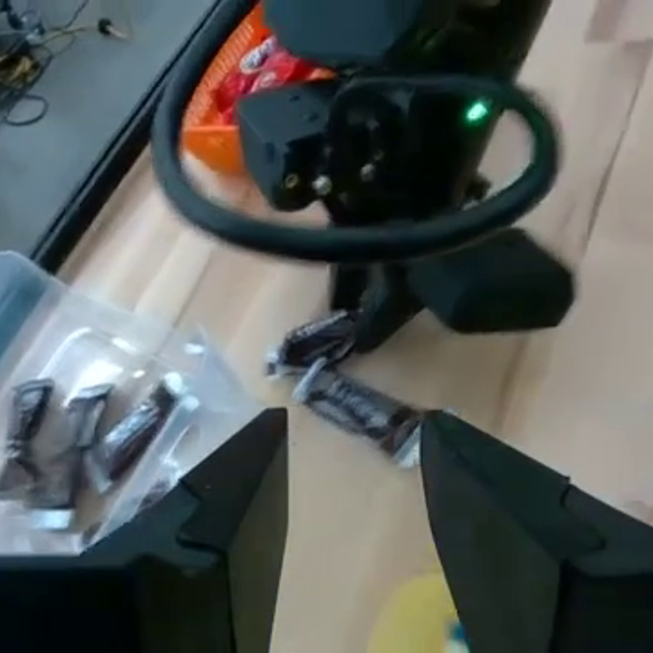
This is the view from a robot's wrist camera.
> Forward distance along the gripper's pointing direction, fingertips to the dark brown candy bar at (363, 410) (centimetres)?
16.7 centimetres ahead.
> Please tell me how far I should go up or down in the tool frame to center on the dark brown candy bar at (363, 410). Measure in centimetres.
Move the gripper 8.2 centimetres down.
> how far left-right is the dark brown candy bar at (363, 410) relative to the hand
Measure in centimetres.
Probably 2.0 centimetres to the right.
